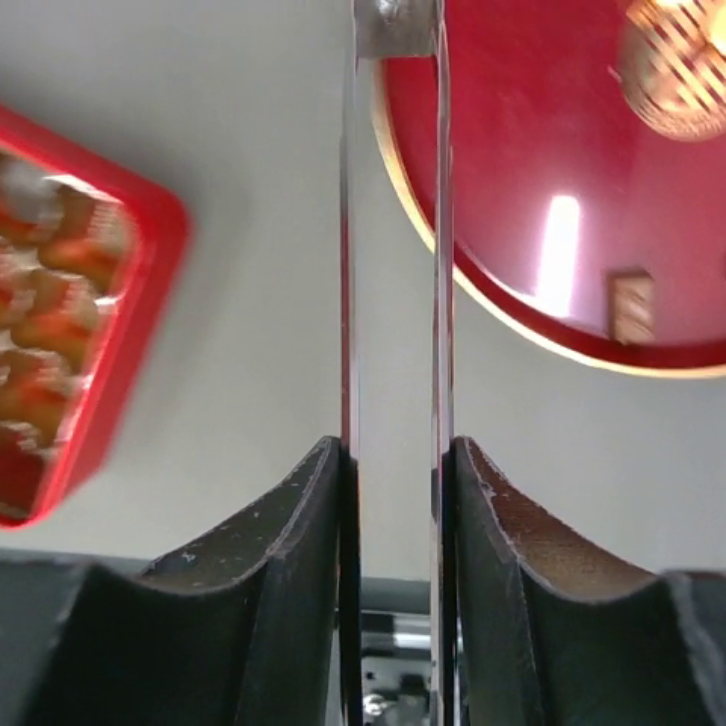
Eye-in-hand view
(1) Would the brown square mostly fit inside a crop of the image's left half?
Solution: no
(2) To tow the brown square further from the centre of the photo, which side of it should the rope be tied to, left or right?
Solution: right
